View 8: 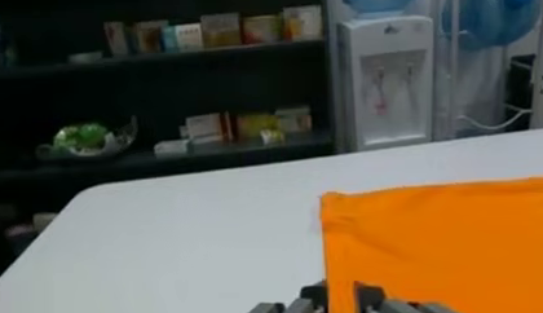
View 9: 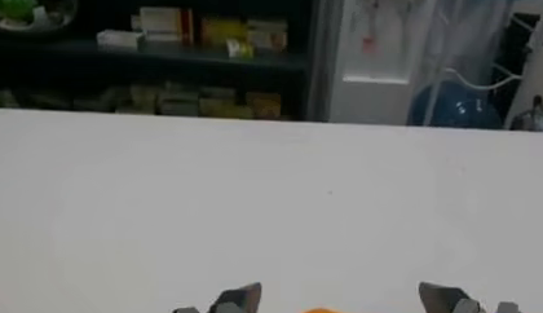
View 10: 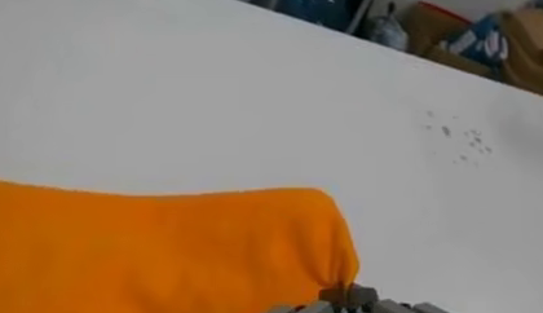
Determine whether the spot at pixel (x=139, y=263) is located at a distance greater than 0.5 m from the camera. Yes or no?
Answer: No.
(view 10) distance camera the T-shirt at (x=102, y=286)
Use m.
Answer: It's 0.27 m away.
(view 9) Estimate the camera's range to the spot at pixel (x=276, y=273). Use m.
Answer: Somewhere near 0.28 m.
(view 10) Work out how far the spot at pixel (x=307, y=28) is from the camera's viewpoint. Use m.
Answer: The camera is 0.55 m from the spot at pixel (x=307, y=28).
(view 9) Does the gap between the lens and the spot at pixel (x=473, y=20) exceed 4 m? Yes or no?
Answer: No.
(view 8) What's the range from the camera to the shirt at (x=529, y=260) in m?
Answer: It's roughly 0.31 m from the lens.
